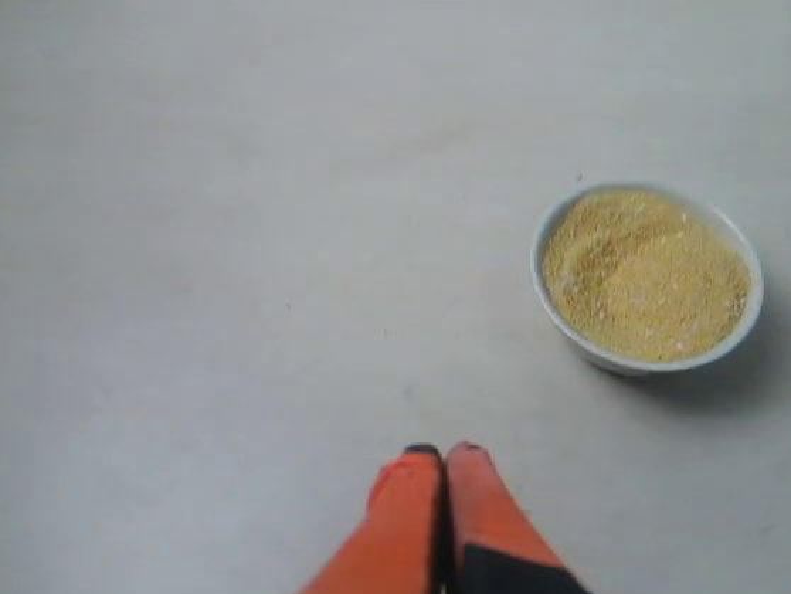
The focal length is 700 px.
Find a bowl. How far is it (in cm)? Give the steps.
Pixel: (620, 365)
Edges: (533, 279), (763, 279)
Size in the image = 763 - 533 = 230 px
Physical size ~ 12.4 cm
Depth = focal length * physical size / size in the image = 700 * 12.4 / 230 = 37.7 cm
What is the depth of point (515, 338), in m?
0.426
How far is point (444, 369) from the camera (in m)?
0.418
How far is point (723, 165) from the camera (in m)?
0.488
